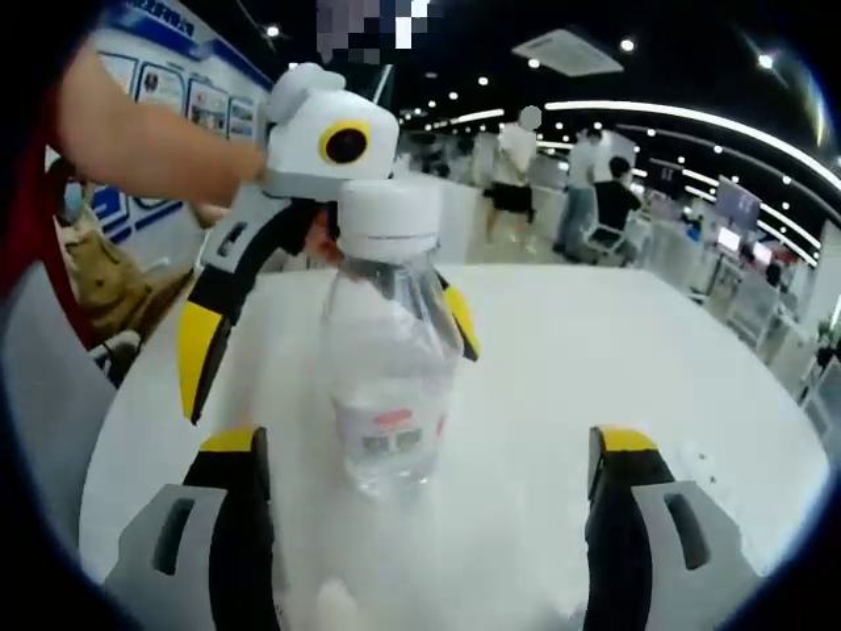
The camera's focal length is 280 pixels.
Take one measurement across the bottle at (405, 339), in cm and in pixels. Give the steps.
Physical size ~ 5.0 cm
Endpoints: (322, 339), (460, 339)
Apparent size = 460 - 322 = 138 px
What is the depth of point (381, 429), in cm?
9.7
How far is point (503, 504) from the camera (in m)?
0.151
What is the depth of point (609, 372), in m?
0.275
